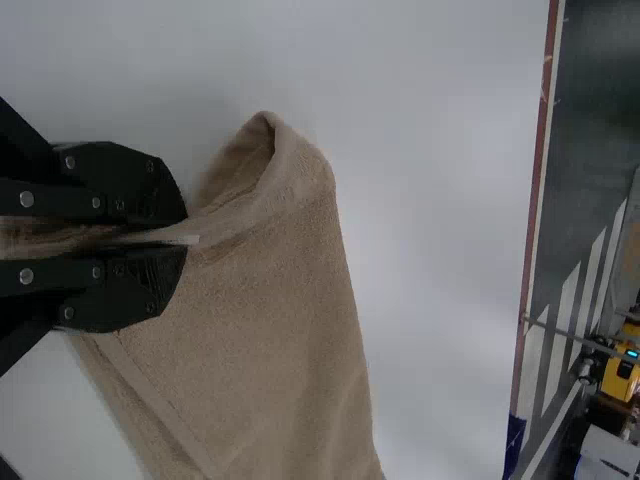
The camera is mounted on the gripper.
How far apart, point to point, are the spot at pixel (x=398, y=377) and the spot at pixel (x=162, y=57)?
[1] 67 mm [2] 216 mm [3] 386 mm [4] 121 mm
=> [3]
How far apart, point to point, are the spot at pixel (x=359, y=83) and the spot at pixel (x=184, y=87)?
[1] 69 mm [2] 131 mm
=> [2]
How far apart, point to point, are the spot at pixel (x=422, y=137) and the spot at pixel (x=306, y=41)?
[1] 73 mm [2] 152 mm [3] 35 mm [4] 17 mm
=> [2]
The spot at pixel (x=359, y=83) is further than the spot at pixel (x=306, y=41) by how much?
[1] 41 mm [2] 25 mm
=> [1]
